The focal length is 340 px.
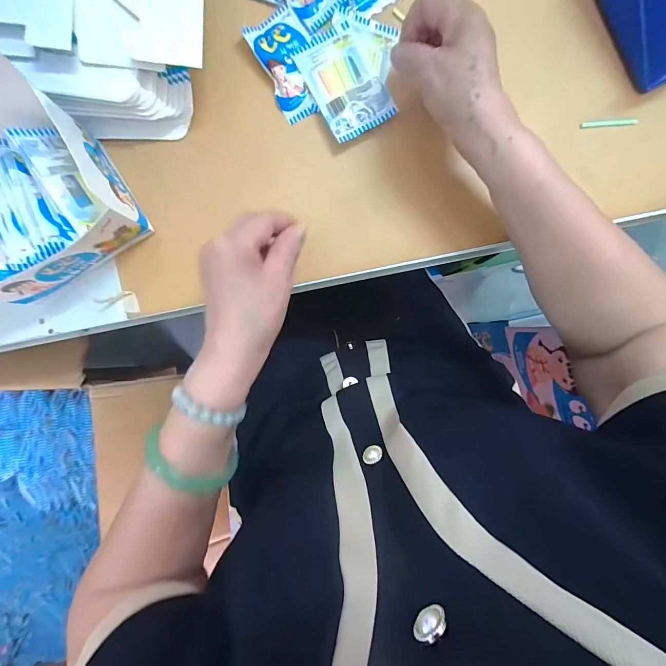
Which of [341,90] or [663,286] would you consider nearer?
[663,286]

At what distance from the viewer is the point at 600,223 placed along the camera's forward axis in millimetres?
270

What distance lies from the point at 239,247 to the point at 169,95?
198mm

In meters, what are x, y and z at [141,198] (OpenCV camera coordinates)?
(-0.193, -0.135, 0.343)

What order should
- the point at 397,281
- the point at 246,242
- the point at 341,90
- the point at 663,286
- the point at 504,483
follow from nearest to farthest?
the point at 504,483, the point at 246,242, the point at 663,286, the point at 341,90, the point at 397,281

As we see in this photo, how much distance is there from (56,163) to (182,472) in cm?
27.4

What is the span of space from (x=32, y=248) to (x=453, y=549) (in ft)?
1.27

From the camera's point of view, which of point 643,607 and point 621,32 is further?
point 621,32

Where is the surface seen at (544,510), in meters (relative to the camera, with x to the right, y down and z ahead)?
(0.116, 0.097, 0.187)

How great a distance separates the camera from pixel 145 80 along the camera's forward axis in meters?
0.30

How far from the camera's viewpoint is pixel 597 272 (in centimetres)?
27.5

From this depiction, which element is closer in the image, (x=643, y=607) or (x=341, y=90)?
(x=643, y=607)

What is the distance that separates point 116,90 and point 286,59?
15.9 cm

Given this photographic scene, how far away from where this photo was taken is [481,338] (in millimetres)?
920

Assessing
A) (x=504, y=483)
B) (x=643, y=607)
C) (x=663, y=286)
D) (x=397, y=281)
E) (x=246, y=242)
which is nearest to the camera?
(x=643, y=607)

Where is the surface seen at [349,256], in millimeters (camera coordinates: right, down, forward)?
(17, -82, 365)

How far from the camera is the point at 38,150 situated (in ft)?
0.92

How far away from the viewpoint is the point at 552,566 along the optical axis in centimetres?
16.4

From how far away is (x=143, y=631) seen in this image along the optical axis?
0.22 metres

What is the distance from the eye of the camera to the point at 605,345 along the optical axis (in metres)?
0.29

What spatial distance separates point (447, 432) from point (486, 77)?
0.27 metres

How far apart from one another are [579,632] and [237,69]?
479 millimetres

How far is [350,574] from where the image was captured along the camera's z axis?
0.644 feet
